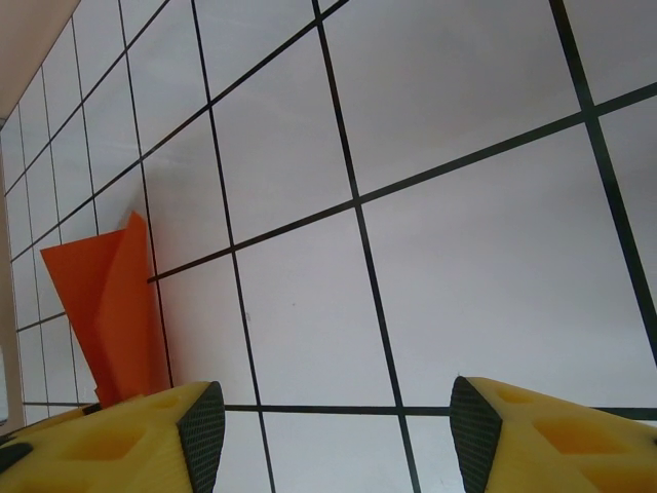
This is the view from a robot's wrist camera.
Could you check which is nearer to the camera, the spot at (28,413) or the spot at (582,384)?
(a) the spot at (582,384)
(b) the spot at (28,413)
Answer: a
Tell me the distance between the camera and the spot at (154,78).
(a) 19.9 inches
(b) 12.5 inches
Answer: b
Which object has the greater depth, the spot at (337,227) or the spot at (555,292)?
(a) the spot at (555,292)
(b) the spot at (337,227)
Answer: b
From the camera, how far is the spot at (541,139)?
(a) 2.2 inches
(b) 3.6 inches
(c) 1.4 inches
(d) 5.8 inches
Answer: d
The spot at (197,237) is less than 30 inches from camera, true?
(a) No
(b) Yes
Answer: b
